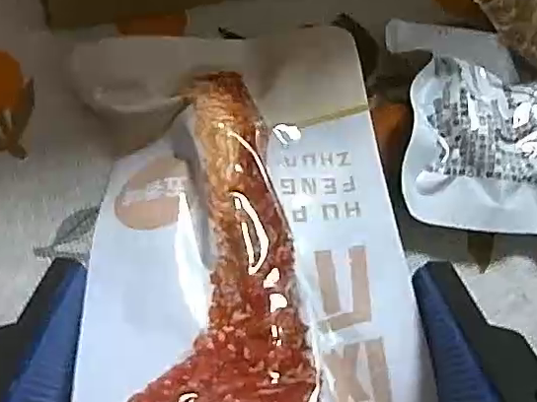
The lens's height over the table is 0.129 meters.
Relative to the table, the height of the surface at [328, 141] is 0.017 meters.
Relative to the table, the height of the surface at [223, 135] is 0.021 meters.
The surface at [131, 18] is 0.000 meters above the table.
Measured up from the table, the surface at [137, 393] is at 0.015 meters.
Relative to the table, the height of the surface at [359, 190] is 0.018 meters.
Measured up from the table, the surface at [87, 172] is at 0.000 meters.
